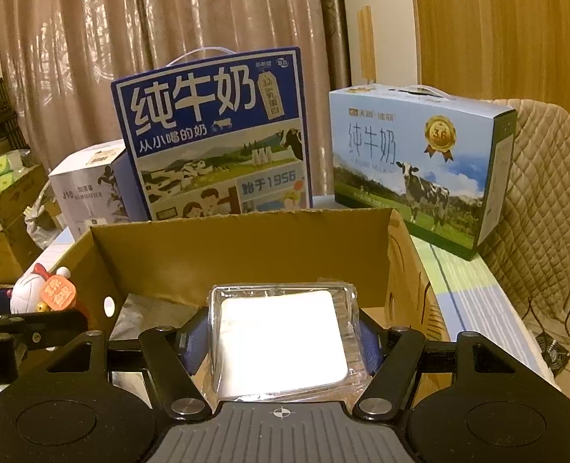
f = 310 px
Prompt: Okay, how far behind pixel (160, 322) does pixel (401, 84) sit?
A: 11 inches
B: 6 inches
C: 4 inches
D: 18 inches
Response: A

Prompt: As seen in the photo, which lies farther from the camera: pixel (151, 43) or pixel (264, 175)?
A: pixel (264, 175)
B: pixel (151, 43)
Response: B

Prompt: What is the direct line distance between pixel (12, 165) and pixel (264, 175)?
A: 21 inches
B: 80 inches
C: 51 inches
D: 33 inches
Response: C

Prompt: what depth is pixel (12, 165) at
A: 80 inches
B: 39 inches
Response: B

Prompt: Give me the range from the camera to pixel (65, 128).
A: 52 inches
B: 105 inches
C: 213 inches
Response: A

